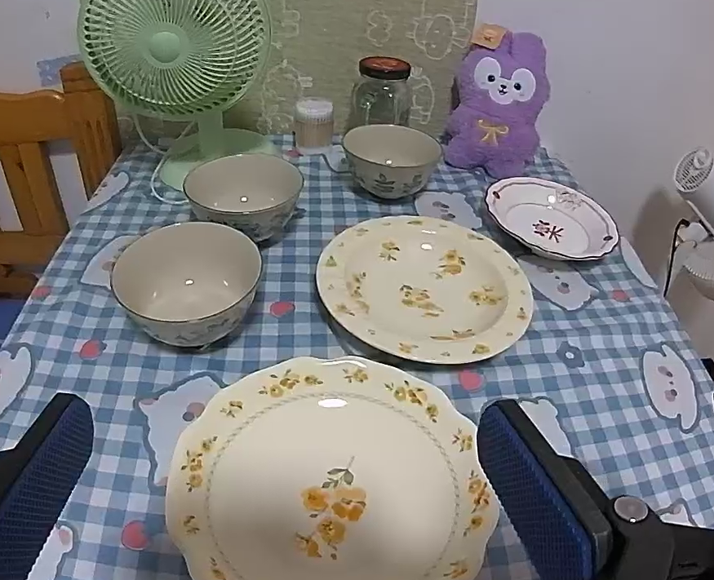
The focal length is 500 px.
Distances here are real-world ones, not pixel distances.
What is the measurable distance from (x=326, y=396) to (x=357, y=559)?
12.8 cm

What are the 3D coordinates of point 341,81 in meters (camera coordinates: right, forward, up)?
(-0.017, 0.712, 0.314)

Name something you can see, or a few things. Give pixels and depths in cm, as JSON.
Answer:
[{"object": "dark red motif", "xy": [556, 232], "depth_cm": 59.8}, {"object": "whole blue-and-white checked tablecloth", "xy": [605, 342], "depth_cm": 46.3}]

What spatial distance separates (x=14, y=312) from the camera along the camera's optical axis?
0.82 m

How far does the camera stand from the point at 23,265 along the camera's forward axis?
842 millimetres

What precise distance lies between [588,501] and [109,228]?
57.9cm

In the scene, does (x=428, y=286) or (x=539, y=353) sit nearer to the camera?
(x=539, y=353)

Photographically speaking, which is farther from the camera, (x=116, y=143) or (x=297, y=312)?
(x=116, y=143)

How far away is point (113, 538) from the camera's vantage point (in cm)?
28.1

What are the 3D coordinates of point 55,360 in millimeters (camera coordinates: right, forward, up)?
(-267, 387, -68)

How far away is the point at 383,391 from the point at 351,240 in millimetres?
182

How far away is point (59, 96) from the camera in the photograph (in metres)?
0.63

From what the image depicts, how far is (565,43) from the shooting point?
68.7 centimetres

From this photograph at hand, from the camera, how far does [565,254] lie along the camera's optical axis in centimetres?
52.2

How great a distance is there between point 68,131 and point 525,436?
0.80 metres

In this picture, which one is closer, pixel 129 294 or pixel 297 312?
pixel 129 294

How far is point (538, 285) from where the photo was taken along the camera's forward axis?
1.716 feet

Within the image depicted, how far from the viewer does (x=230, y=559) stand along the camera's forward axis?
0.27 m
